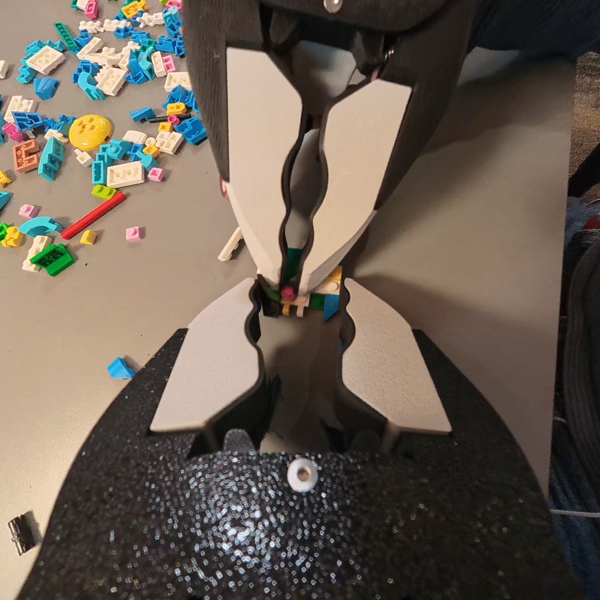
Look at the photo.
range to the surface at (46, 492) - 0.126 m.
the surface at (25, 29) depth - 0.233 m.
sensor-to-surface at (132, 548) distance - 0.041 m.
